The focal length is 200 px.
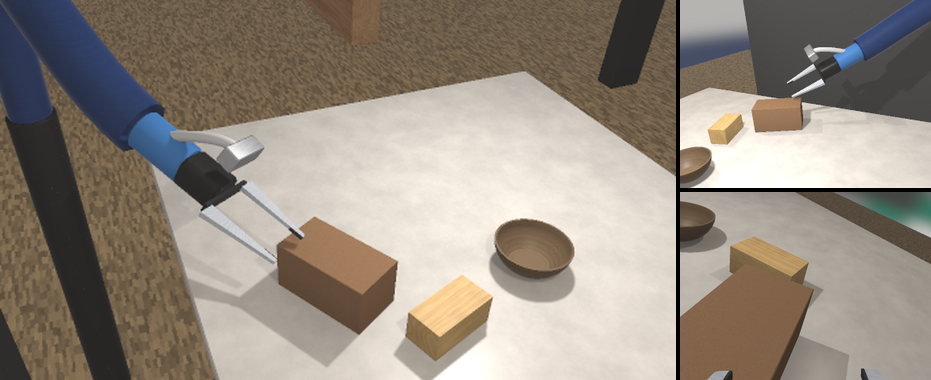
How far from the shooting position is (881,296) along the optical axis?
358 millimetres

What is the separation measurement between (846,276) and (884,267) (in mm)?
130

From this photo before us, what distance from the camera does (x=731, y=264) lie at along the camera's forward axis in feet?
1.011

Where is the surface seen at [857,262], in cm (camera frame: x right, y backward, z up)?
(11.6, -44.2, 5.2)

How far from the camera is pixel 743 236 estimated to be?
0.415m

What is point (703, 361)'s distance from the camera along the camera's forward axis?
0.128 m

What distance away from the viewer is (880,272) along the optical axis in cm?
42.9

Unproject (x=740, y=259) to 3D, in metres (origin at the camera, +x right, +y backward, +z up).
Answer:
(-0.092, -0.293, 0.039)

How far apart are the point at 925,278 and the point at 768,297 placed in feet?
1.380

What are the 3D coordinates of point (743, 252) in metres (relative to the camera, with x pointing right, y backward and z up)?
(-0.085, -0.285, 0.047)

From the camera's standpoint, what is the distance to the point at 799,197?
2.516ft

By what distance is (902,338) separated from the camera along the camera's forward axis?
28.6cm

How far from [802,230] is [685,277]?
0.306 metres

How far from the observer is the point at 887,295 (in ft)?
1.196

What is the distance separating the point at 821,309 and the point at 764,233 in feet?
0.786

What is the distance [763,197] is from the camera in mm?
654

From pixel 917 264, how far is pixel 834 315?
1.159 ft
